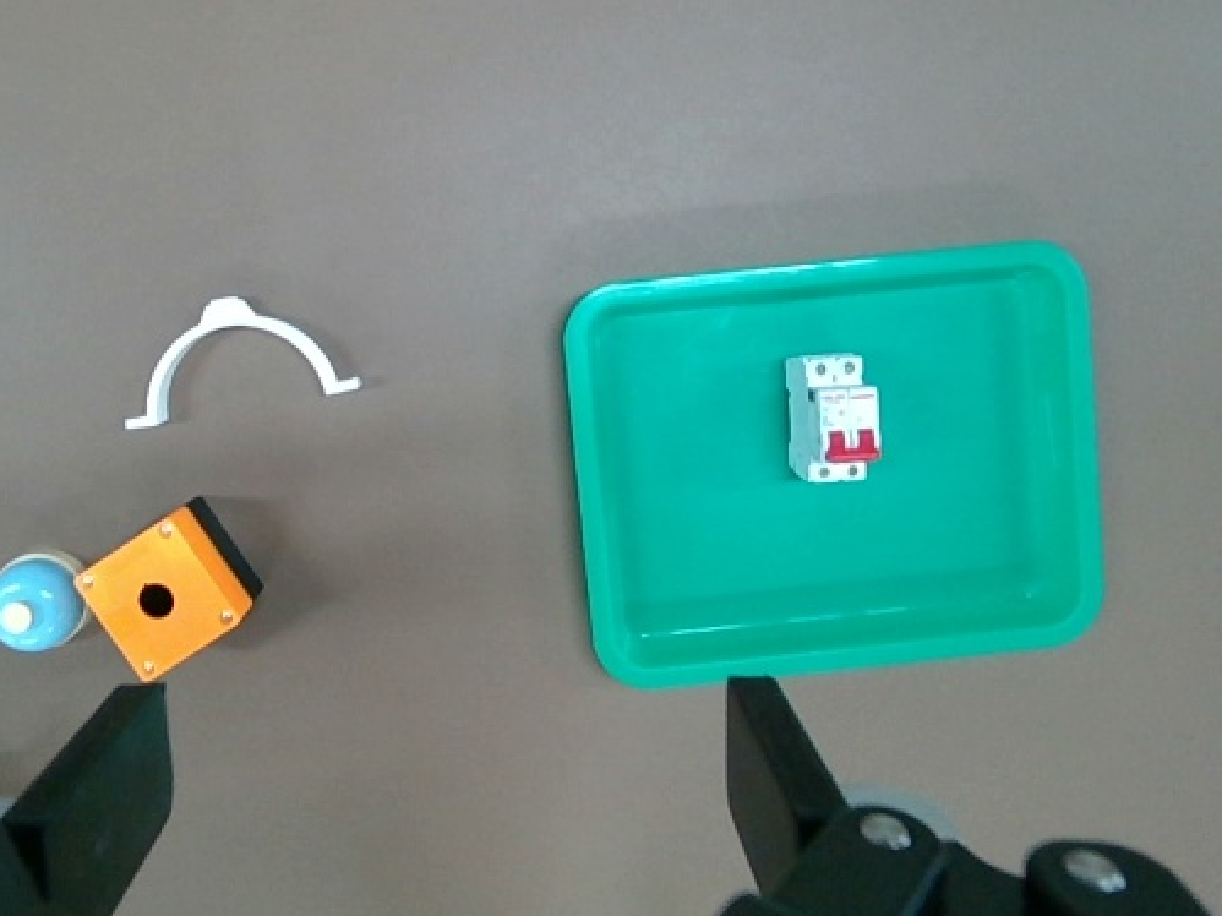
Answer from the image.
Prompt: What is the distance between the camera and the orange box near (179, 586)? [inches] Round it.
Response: 22 inches.

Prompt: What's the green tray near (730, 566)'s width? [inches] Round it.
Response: 13 inches.

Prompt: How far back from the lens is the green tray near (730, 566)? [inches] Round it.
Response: 25 inches.

